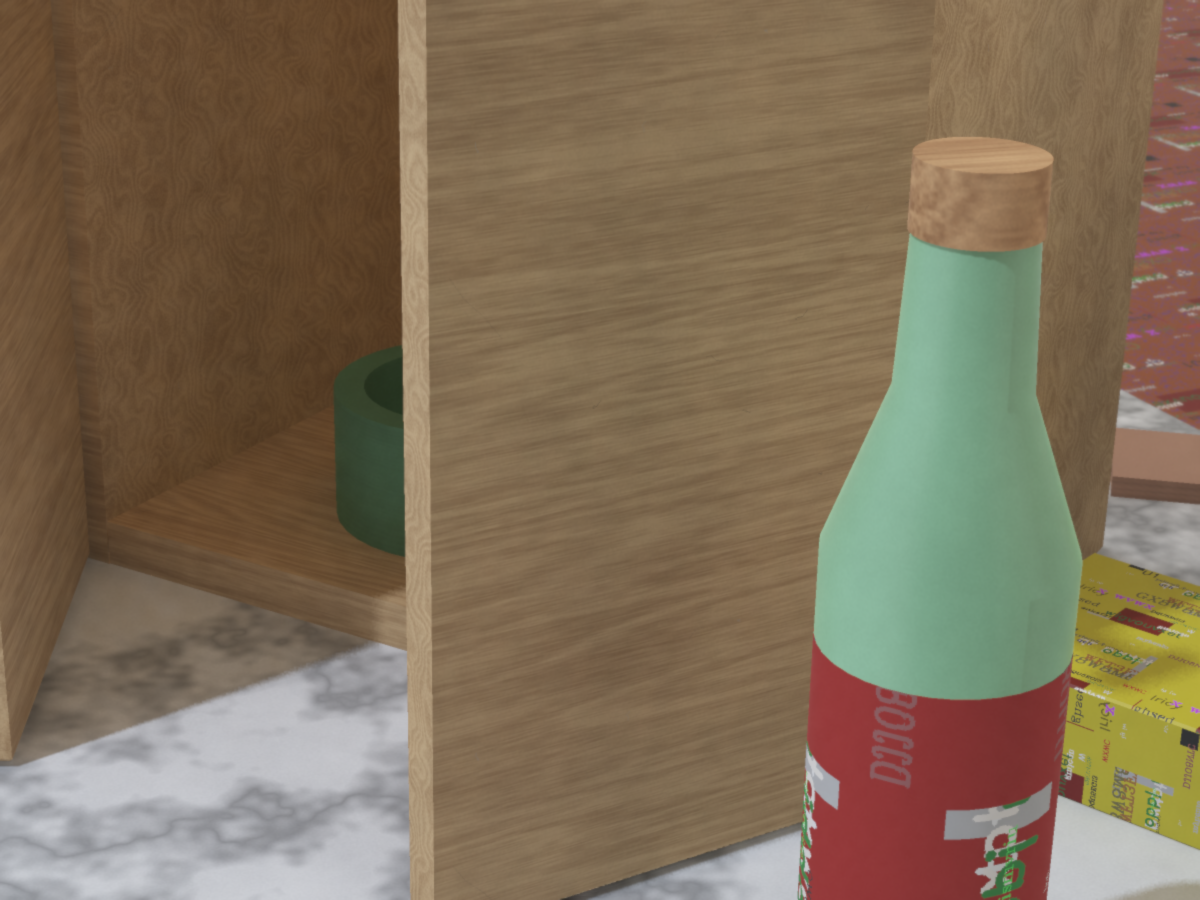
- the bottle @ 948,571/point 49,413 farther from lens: Point 49,413.
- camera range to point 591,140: 565mm.
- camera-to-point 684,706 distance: 644mm.
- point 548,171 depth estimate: 562mm.
